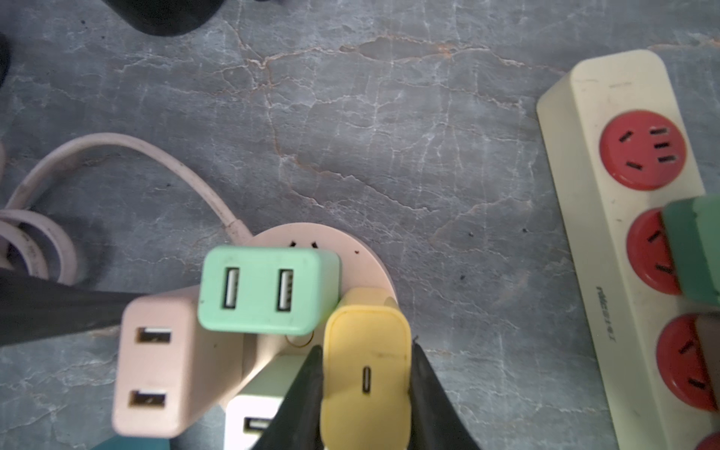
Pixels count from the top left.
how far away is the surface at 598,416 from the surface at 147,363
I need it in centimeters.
Approx. 21 centimetres
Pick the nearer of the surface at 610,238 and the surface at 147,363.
The surface at 147,363
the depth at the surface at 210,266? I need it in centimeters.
Approx. 9 centimetres
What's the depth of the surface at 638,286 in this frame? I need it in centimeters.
Approx. 12 centimetres
